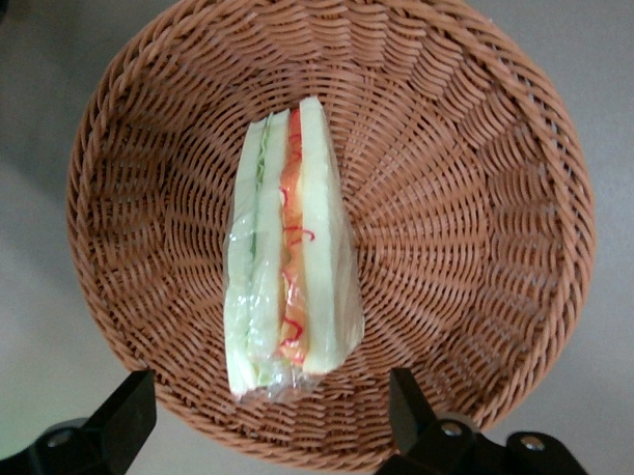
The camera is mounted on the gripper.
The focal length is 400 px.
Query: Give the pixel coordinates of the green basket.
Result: I can't see the green basket here.
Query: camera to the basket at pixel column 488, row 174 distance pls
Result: 23.2 cm
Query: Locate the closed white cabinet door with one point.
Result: I can't answer that: there isn't a closed white cabinet door in the photo.
